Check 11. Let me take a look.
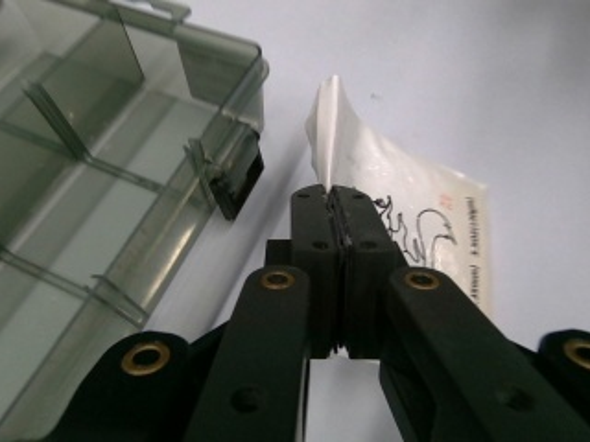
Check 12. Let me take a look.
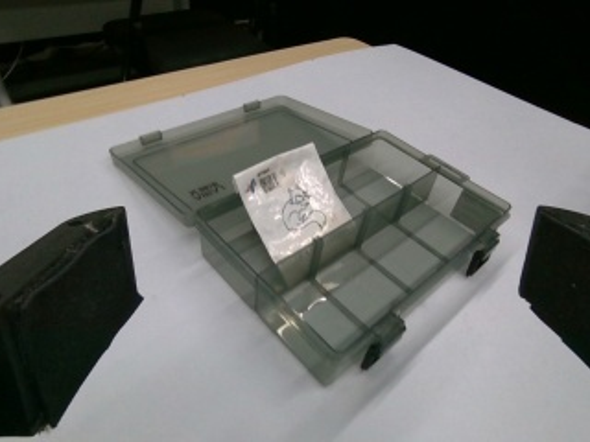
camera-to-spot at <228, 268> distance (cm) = 25.8
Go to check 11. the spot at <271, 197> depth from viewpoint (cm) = 16.4
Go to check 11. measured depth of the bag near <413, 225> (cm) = 13.8
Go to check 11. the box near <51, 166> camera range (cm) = 15.6
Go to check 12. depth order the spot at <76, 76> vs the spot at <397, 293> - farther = spot at <76, 76>
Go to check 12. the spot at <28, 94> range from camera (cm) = 152.6
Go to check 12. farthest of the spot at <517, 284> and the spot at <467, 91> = spot at <467, 91>
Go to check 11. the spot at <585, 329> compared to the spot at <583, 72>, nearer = spot at <585, 329>
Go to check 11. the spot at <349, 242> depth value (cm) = 8.6
